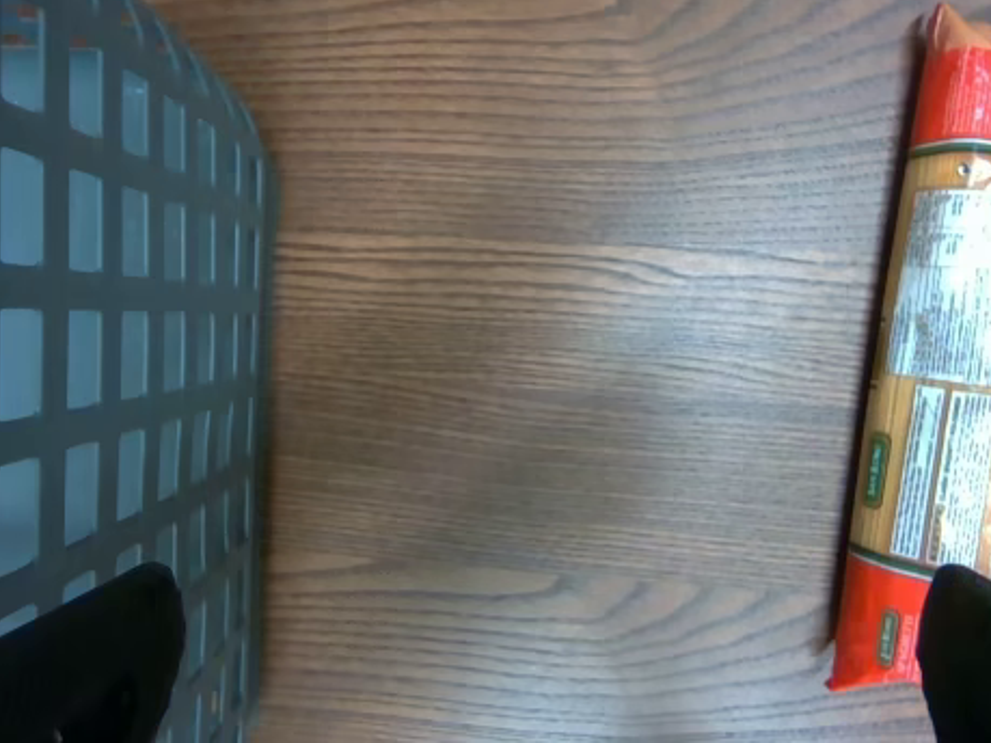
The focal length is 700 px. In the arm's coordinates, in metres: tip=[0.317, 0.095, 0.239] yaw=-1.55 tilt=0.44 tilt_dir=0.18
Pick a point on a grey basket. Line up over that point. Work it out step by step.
Grey basket: at (63, 191)
Where the gripper would land: (575, 416)
Offset right in the image ≈ -0.139 m
Offset up in the image ≈ 0.076 m
Image right, in the arm's axes = (cos(yaw), sin(yaw)) = (cos(-1.55), sin(-1.55)) = (0.021, -1.000)
Image up, in the arm's axes = (-sin(yaw), cos(yaw)) = (1.000, 0.021)
Move = offset right × image right + offset up × image up = -0.139 × (0.021, -1.000) + 0.076 × (1.000, 0.021) = (0.073, 0.141) m
Goal = tip + move = (0.317, 0.095) + (0.073, 0.141) = (0.390, 0.236) m
Length of the move = √(0.073² + 0.141²) = 0.159 m
Lined up to begin with (within 0.02 m)? 0.159 ≥ 0.02, so no
